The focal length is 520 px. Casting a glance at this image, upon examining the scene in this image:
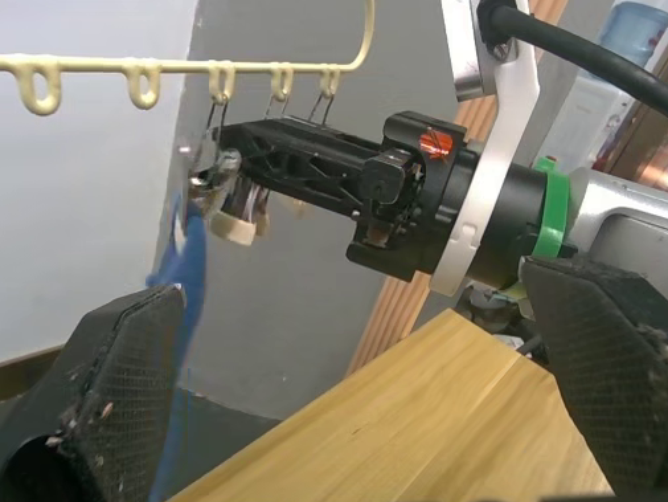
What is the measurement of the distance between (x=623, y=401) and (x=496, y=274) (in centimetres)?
11.5

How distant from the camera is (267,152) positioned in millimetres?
195

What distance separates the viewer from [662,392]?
2.59 inches

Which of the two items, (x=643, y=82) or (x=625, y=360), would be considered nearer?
(x=625, y=360)

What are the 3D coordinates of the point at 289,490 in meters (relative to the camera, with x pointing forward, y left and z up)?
(0.349, 0.031, -0.163)

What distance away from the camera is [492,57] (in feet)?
0.53

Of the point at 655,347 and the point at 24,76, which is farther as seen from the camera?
the point at 24,76

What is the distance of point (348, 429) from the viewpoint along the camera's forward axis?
41.8 centimetres

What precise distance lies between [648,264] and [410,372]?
1.159 ft

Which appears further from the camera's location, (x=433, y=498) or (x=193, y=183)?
(x=433, y=498)

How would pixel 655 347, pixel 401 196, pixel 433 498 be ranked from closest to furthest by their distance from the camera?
1. pixel 655 347
2. pixel 401 196
3. pixel 433 498

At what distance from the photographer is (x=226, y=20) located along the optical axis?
84.7 cm

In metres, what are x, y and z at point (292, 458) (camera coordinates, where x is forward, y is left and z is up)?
(0.375, 0.030, -0.152)

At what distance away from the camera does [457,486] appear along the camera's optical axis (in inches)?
15.88

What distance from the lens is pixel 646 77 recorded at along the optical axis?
0.450ft

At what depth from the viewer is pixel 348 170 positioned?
0.614 feet

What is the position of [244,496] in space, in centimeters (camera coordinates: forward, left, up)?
(33.6, 5.9, -16.1)

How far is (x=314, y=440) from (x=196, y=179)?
0.27 metres

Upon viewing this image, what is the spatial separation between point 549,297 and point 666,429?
0.04 metres

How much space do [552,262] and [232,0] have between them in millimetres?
864

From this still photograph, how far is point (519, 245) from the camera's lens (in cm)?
17.7

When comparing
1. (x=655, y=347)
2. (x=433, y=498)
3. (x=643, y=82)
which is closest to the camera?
(x=655, y=347)

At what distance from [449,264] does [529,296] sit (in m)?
0.07
